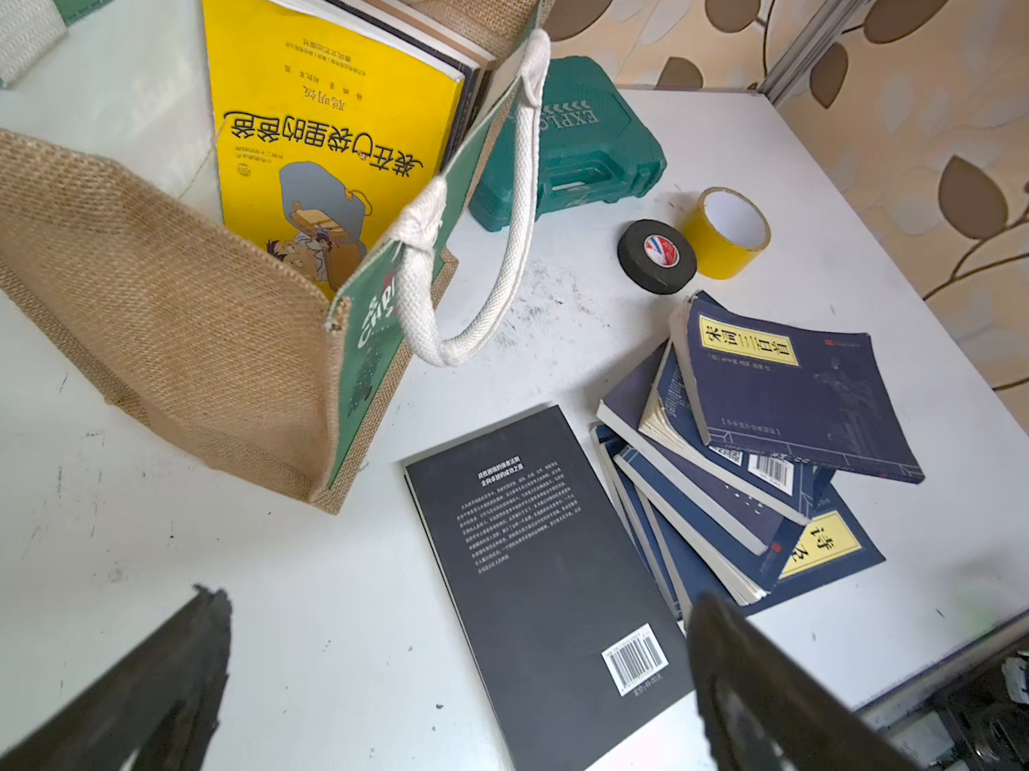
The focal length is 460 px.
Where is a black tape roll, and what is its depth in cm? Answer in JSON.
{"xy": [656, 256], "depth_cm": 50.6}
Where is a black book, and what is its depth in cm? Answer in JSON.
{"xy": [578, 646], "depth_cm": 32.0}
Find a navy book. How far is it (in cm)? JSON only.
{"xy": [785, 387], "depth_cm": 38.7}
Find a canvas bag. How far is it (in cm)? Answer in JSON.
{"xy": [206, 339], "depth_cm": 17.7}
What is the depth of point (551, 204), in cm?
48.9
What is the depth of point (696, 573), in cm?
34.3
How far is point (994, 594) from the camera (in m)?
0.427
